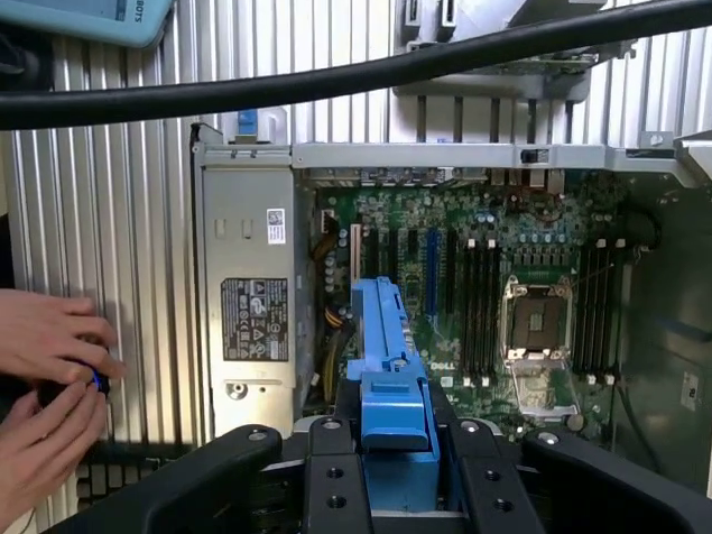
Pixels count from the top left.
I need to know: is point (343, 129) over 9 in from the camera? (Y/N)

Y

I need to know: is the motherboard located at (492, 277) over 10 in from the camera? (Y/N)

Y

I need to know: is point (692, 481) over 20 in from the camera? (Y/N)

N

